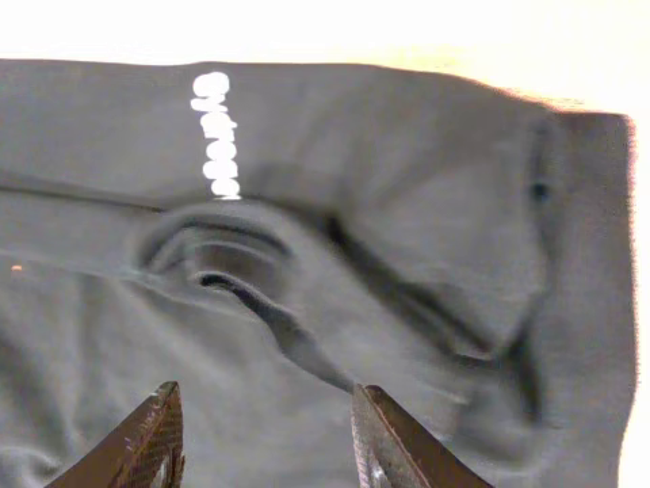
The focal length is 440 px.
The side offset from the fingertips to the black garment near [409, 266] works out to 6.0 cm to the right.
In the pointing direction, the distance still to close between the jaws and the black garment is 10.9 cm.
